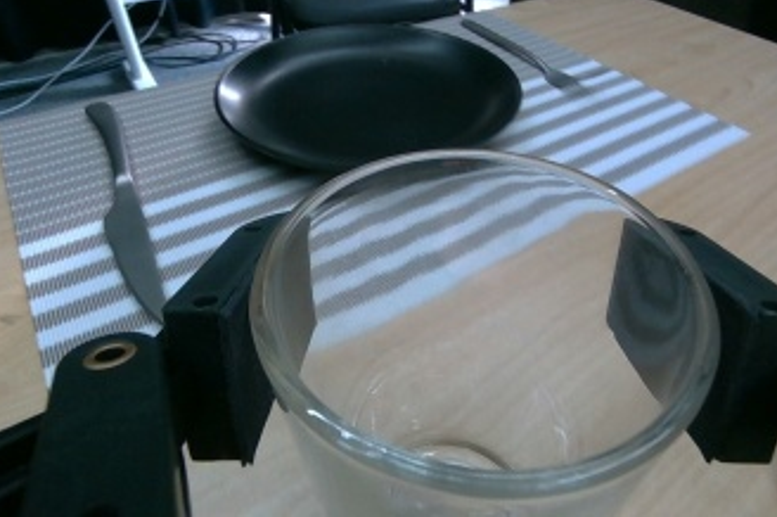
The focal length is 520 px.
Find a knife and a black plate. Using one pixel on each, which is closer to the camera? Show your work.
Knife: at (126, 226), depth ≈ 28.2 cm
Black plate: at (342, 96), depth ≈ 38.3 cm
Comparison: 28.2 < 38.3
Closer to the camera: knife
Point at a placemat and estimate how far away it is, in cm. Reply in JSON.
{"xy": [628, 133], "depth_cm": 37.5}
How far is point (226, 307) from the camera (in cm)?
7.1
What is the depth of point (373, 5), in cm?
103.1
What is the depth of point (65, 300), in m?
0.247
